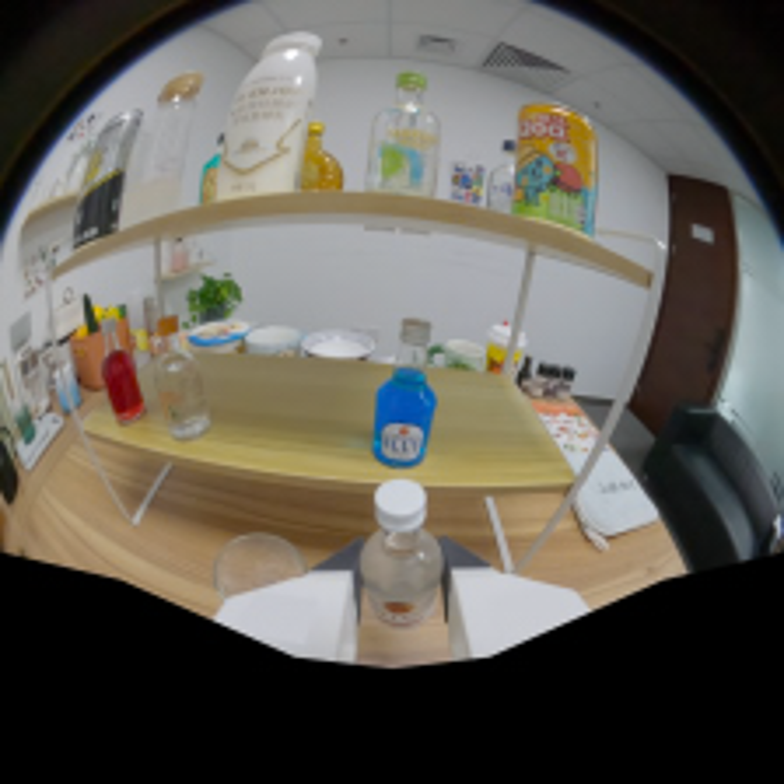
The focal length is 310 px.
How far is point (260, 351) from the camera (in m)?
0.554
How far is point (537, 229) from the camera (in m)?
0.118
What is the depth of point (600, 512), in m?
0.341
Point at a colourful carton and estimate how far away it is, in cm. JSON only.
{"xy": [554, 166], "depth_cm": 11.2}
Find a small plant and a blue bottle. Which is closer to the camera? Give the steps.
Small plant: pixel (215, 295), depth: about 119.7 cm
Blue bottle: pixel (404, 421), depth: about 19.0 cm
Compare the depths: 19.0 < 119.7
Closer to the camera: blue bottle
